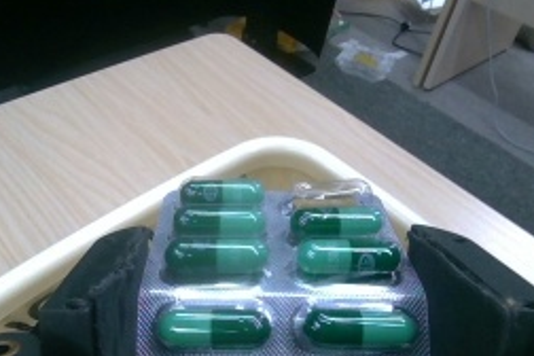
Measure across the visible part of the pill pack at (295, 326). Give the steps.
True size ≈ 4.9 cm
Edge pixels: (139, 328), (427, 326)
Apparent size = √((427 - 139)² + (328 - 326)²) = 288 px
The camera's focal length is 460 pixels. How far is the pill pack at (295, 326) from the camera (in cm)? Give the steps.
Depth = focal length × true size / apparent size = 460 × 4.9 / 288 = 7.8 cm
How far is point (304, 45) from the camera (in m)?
1.497
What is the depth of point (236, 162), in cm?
17.6
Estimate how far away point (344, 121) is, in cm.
44.0
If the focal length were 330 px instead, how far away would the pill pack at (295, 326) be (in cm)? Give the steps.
Depth = focal length × true size / apparent size = 330 × 4.9 / 288 = 5.6 cm
